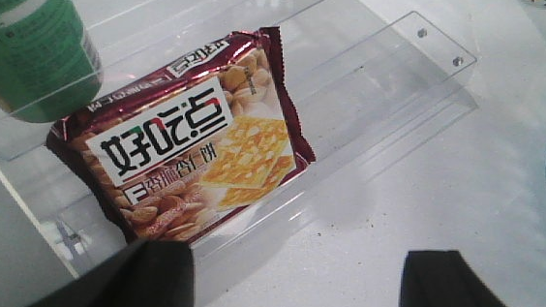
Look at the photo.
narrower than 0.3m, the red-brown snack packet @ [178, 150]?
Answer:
Yes
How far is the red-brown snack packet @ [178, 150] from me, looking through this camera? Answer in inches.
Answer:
About 11.2in
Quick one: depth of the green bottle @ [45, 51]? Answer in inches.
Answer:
About 9.8in
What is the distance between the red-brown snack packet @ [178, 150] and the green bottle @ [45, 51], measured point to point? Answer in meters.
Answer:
About 0.085m
